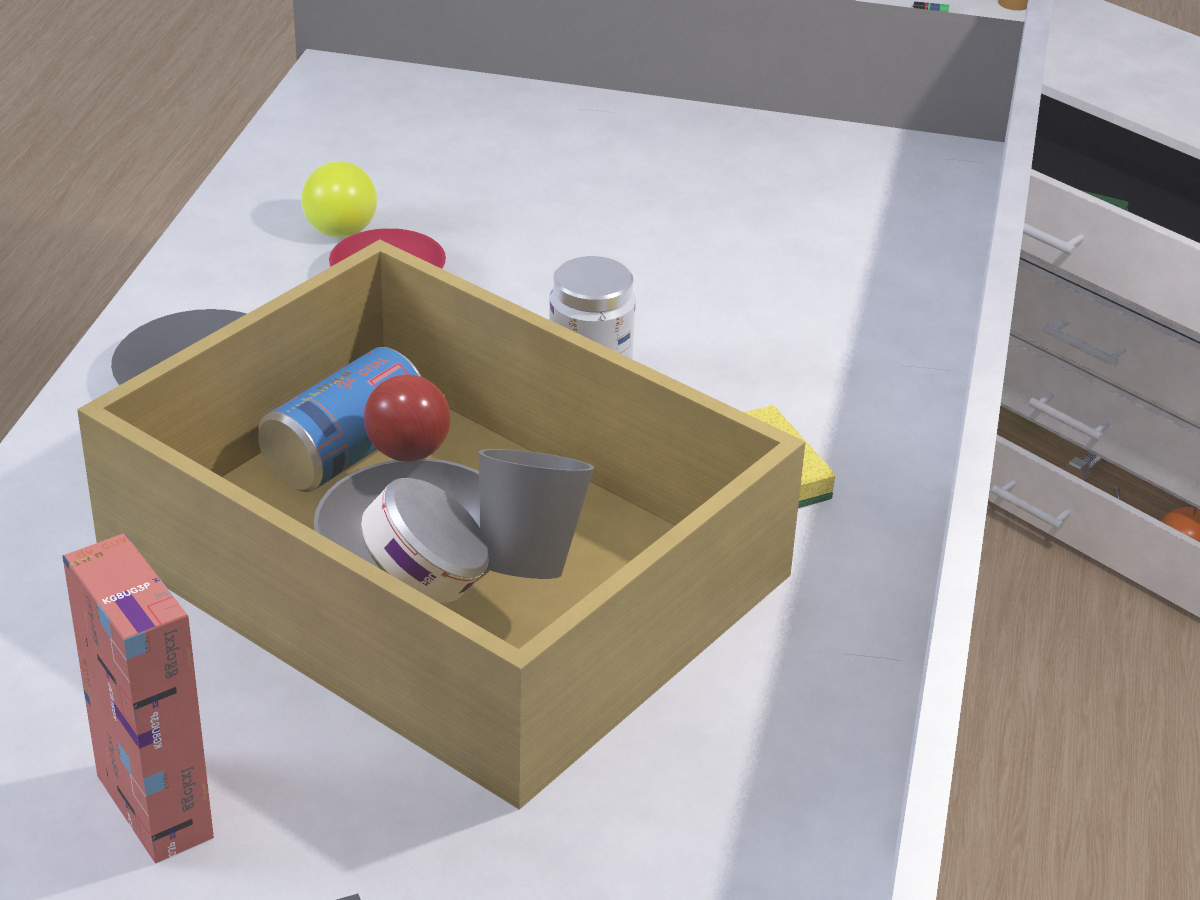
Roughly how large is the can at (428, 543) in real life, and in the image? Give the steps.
True size: about 8.3 cm
Edge pixels: (378, 497), (472, 584)
Apparent size = sqrt((472 - 378)^2 + (584 - 497)^2) = 128 px
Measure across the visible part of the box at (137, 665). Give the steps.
True size: about 20.2 cm
Edge pixels: (117, 536), (168, 857)
Apparent size = sqrt((168 - 117)^2 + (857 - 536)^2) = 325 px
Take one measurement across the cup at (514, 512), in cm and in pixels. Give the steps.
True size: about 6.5 cm
Edge pixels: (480, 508), (577, 520)
Apparent size = sqrt((577 - 480)^2 + (520 - 508)^2) = 98 px
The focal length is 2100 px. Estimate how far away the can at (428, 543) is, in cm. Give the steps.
Depth = focal length * true size / apparent size = 2100 * 8.3 / 128 = 136.2 cm
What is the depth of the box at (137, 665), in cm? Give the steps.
Depth = focal length * true size / apparent size = 2100 * 20.2 / 325 = 130.5 cm
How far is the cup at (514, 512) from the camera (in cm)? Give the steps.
Depth = focal length * true size / apparent size = 2100 * 6.5 / 98 = 139.3 cm
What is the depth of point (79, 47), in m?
3.71
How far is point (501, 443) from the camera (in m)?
1.62
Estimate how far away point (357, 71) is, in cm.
211.7
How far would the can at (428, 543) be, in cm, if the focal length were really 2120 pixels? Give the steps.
Depth = focal length * true size / apparent size = 2120 * 8.3 / 128 = 137.5 cm
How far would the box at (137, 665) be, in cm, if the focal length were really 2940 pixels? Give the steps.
Depth = focal length * true size / apparent size = 2940 * 20.2 / 325 = 182.7 cm
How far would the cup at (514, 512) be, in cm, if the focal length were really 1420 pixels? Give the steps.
Depth = focal length * true size / apparent size = 1420 * 6.5 / 98 = 94.2 cm
